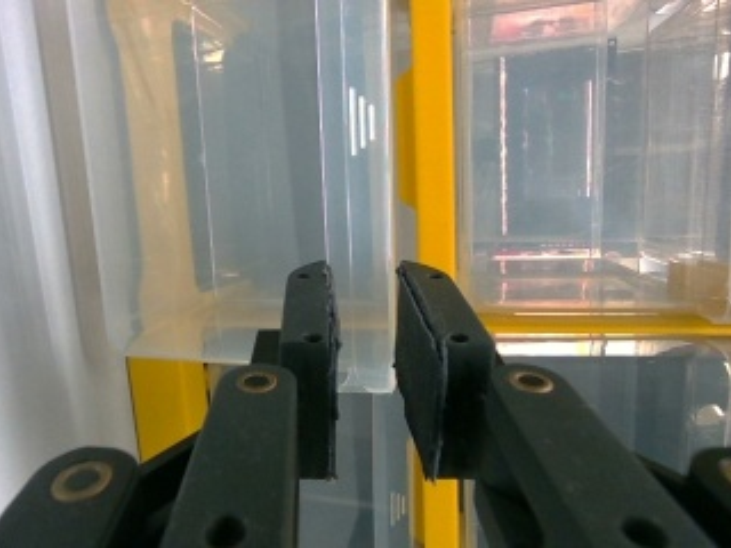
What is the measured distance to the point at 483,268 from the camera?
6.45 inches

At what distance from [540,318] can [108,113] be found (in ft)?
0.500

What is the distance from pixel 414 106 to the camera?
0.503 ft

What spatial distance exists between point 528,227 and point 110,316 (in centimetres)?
14.0

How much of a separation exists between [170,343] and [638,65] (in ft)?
0.519

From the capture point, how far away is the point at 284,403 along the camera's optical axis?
0.065 m

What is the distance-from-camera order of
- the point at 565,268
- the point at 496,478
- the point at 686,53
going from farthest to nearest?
the point at 565,268
the point at 686,53
the point at 496,478

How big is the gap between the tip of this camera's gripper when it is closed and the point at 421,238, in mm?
51

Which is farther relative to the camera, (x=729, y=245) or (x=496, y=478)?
(x=729, y=245)

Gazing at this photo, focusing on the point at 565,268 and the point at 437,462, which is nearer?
the point at 437,462

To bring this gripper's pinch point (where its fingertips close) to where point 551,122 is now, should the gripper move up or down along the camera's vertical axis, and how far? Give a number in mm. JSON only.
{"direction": "up", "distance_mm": 50}

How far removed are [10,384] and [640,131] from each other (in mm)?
172

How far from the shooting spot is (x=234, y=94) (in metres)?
0.161

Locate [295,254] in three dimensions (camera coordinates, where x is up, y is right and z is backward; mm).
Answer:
(7, -23, -164)

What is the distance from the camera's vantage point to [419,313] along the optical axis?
88 millimetres

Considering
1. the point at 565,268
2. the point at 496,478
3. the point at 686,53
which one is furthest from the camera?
the point at 565,268

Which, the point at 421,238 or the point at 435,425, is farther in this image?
the point at 421,238

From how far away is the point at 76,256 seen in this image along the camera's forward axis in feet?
0.475

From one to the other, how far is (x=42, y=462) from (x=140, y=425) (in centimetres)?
4.4

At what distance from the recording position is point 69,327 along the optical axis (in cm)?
14.1

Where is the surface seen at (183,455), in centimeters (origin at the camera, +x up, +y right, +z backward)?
(-2.4, -2.4, -6.5)

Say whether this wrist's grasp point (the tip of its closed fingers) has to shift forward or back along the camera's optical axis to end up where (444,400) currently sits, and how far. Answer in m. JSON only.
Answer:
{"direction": "back", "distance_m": 0.036}

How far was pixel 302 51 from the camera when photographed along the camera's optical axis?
0.154 meters

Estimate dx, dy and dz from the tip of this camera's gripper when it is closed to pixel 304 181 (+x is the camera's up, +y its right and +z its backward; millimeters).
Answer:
(37, -19, -49)

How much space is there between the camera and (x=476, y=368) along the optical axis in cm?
7.5

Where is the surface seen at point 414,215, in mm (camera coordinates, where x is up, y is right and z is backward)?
(18, 15, -159)
